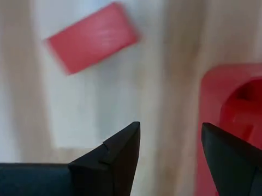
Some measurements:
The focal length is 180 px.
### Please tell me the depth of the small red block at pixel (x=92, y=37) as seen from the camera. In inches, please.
4.9 inches or so.

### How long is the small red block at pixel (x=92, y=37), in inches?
2.3 inches end to end.

